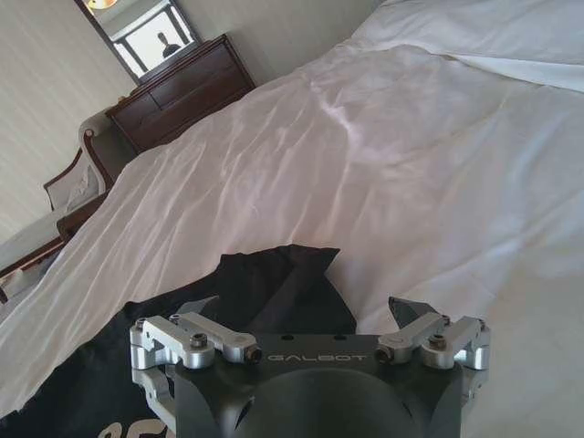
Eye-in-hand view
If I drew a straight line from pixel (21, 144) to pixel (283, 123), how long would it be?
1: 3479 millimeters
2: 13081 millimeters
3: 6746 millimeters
1
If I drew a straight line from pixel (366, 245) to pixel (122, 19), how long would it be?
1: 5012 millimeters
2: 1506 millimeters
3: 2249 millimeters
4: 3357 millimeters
4
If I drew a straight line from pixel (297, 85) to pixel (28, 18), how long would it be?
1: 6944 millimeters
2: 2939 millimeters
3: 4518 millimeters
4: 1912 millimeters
2
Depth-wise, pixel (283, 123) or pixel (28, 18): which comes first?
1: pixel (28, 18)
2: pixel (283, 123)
2
